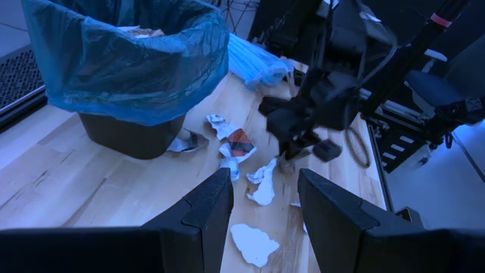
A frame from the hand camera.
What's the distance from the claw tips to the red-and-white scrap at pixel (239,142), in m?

About 0.389 meters

